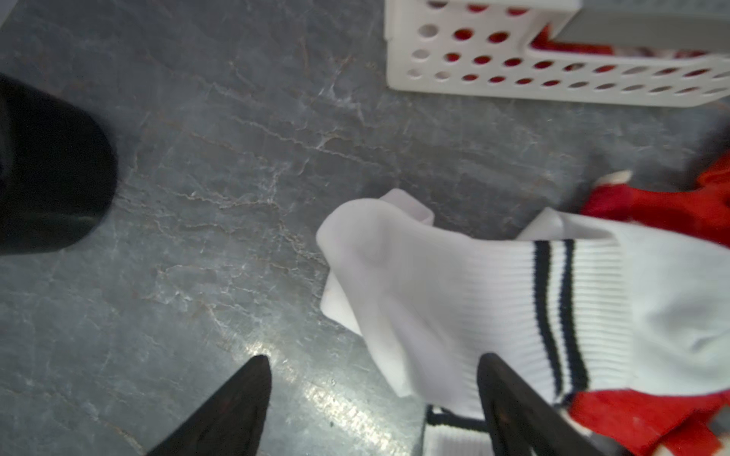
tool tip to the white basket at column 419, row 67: 5.3 in.
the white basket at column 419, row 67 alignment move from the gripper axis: Right 1.1 in, up 3.8 in.
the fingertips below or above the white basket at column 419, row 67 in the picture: Below.
